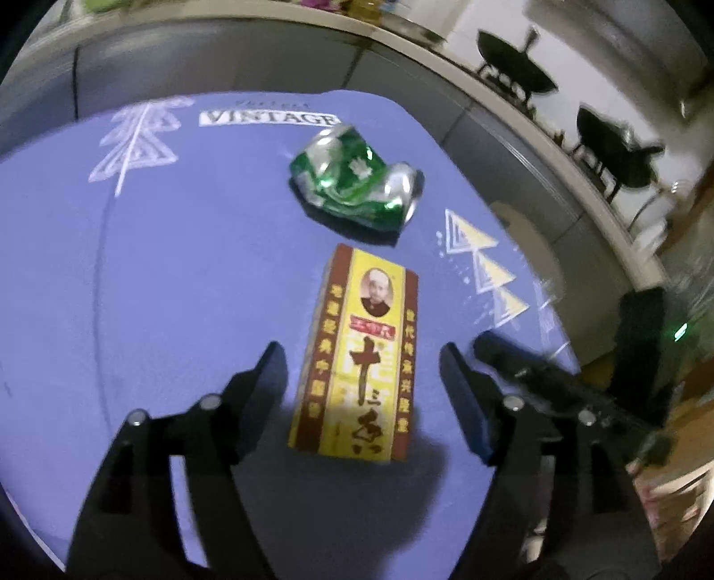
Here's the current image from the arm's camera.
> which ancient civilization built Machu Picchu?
The Inca built Machu Picchu in the 15th century.
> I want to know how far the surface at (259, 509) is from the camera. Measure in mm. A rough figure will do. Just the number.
94
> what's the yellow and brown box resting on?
A blue printed surface
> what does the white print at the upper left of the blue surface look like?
It looks like a white line drawing of a tree or arrow made of stacked triangles.
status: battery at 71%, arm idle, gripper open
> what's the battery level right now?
71%
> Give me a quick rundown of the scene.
A wide-angle view looks down at a blue surface with printed designs, where a small carton and a dented metal can lie between the two black gripper fingers. Behind it are grey panels and a counter edge, with dark pan-like items at the upper right. The right side is cluttered and blurry.
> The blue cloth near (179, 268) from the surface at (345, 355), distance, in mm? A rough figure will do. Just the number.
110
